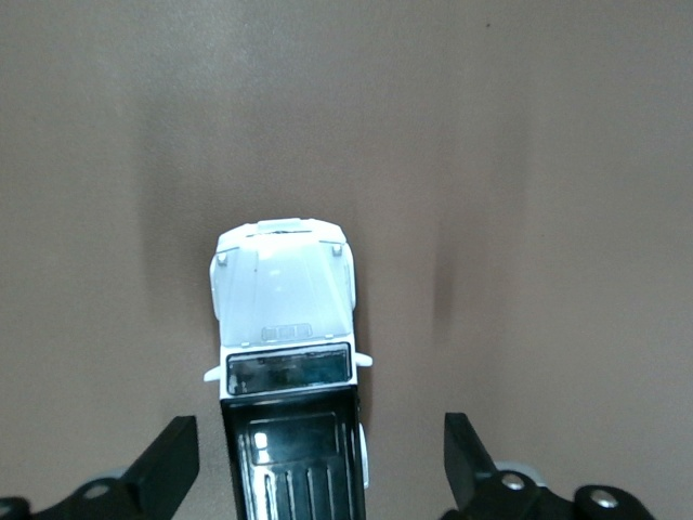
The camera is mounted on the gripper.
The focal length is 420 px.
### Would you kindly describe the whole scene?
A toy vehicle with a white front and a black roof sits on a plain, smooth surface, seen from above. Two black gripper fingers reach in from the bottom corners, one on each side of the vehicle.

### Say whether the jeep at (284,314) is located less than 30 cm from the camera that shot this. Answer in JSON.
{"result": true}

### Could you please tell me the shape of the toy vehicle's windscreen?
Roughly rectangular

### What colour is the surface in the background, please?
The surface is a brownish grey.

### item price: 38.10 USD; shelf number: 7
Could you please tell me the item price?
The item price is 38.10 USD.

### How far does point (317,31) lie from the point of view of this shot in centimeters? Answer in JSON.
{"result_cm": 15.7}

